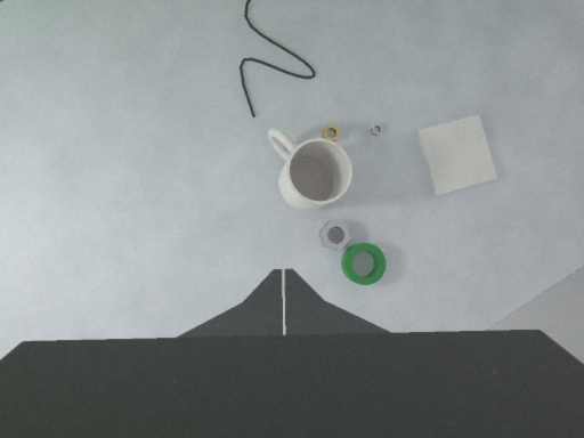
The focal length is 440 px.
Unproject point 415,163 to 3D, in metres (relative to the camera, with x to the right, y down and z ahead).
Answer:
(0.157, -0.070, 0.561)

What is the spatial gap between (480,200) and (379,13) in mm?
273

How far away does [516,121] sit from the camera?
22.94 inches

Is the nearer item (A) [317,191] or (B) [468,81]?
(A) [317,191]

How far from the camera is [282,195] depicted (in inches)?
21.08

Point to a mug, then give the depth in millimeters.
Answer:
[311,170], 538 millimeters

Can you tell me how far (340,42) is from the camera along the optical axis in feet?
1.832

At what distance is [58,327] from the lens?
0.492 m

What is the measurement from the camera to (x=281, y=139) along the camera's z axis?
1.541 ft

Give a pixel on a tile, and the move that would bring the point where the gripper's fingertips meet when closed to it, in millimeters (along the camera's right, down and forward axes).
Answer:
(456,154), offset (212, -108, 391)

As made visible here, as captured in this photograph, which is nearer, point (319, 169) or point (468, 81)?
point (319, 169)

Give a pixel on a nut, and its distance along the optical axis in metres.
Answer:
[342,230], 0.528 metres

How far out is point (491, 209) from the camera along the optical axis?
570 millimetres

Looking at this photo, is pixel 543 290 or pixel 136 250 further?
pixel 543 290

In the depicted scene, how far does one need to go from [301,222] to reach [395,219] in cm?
11.8

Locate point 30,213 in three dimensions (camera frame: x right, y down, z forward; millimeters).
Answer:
(-294, -6, 497)

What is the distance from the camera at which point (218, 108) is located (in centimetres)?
53.2

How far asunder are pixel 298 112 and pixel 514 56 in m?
0.304

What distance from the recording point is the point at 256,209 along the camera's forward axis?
0.530 m

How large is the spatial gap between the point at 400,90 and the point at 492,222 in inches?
8.11
